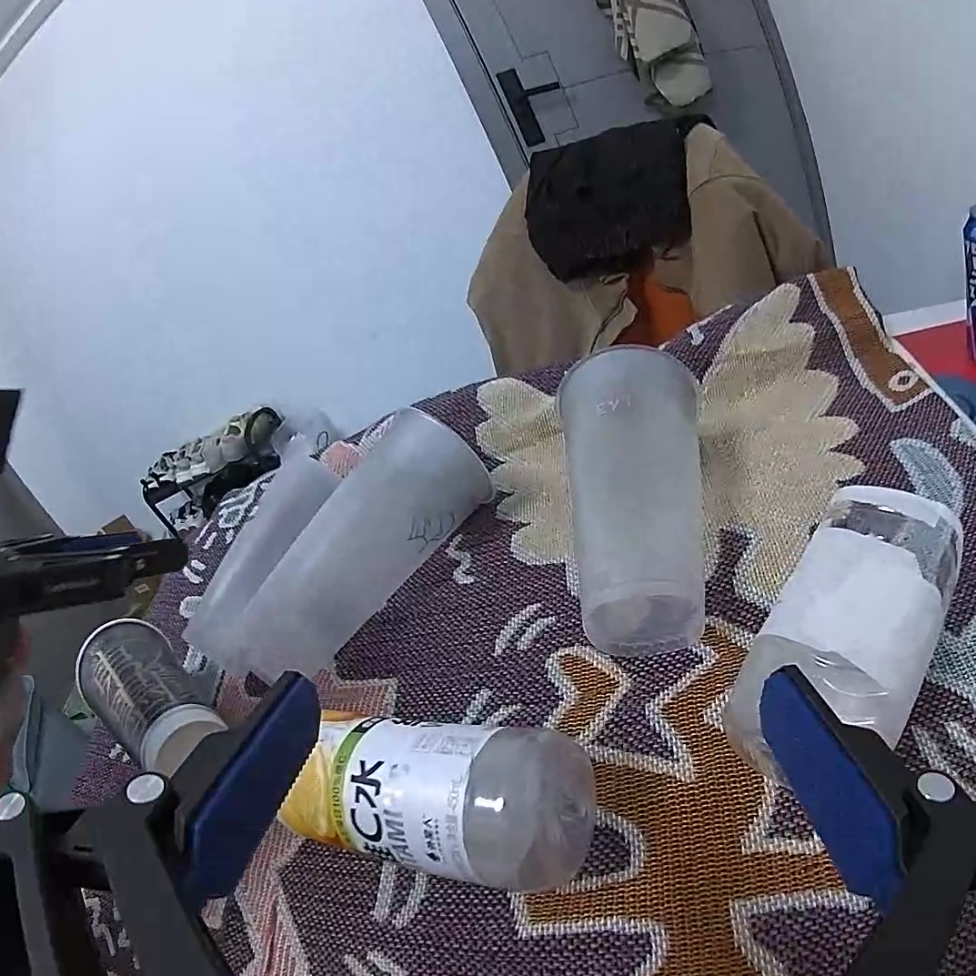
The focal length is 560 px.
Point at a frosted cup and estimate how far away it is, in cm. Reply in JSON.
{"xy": [626, 403], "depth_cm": 28.6}
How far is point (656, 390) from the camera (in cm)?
28.6
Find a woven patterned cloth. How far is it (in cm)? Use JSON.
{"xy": [707, 929], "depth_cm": 14.8}
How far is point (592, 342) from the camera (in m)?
0.906
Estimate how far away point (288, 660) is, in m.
0.296
